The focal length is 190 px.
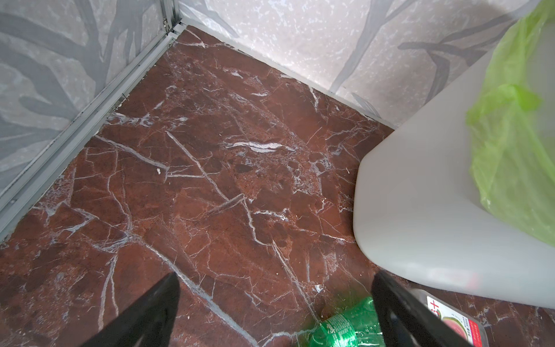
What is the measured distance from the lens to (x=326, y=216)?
1.089ft

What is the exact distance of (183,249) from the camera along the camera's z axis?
0.25m

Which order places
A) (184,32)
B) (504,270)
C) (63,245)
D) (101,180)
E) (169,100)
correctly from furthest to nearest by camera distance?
(184,32) → (169,100) → (101,180) → (63,245) → (504,270)

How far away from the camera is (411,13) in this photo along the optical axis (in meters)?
0.32

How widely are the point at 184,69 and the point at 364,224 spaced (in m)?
0.39

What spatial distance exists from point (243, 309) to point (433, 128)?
300 millimetres

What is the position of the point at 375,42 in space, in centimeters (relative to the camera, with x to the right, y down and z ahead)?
(18.5, -23.2, 37.0)

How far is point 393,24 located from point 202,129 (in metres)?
0.37

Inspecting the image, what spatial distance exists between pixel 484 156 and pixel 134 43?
1.763ft

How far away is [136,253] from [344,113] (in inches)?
17.17

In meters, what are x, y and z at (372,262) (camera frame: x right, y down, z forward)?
(0.158, 0.138, 0.326)

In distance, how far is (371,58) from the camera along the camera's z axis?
0.40m

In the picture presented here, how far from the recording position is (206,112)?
336 millimetres

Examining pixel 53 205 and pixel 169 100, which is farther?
pixel 169 100

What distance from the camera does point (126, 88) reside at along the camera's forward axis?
31.4cm

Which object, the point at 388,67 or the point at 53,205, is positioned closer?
the point at 53,205

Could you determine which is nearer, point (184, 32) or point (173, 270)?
point (173, 270)

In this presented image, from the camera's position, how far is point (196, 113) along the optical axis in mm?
329

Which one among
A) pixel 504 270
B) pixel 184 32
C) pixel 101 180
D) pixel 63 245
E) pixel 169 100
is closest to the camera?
pixel 504 270

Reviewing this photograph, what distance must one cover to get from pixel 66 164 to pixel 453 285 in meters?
0.51

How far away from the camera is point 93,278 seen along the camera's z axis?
0.22 meters

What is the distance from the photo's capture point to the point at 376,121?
1.508 ft

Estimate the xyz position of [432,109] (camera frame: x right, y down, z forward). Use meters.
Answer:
(0.180, -0.070, 0.228)
